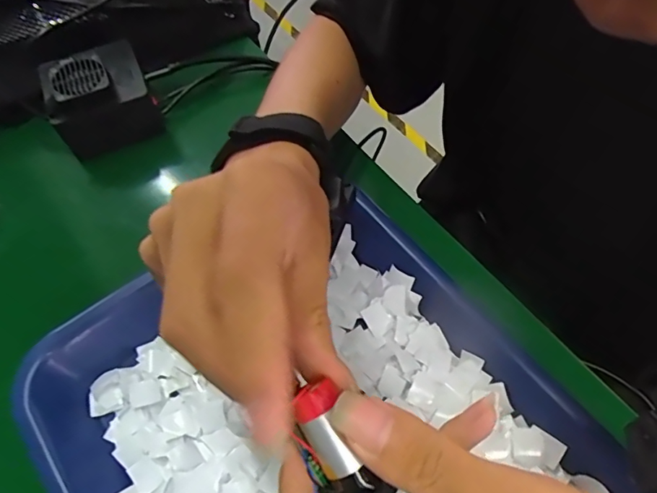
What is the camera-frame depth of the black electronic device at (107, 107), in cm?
39.7
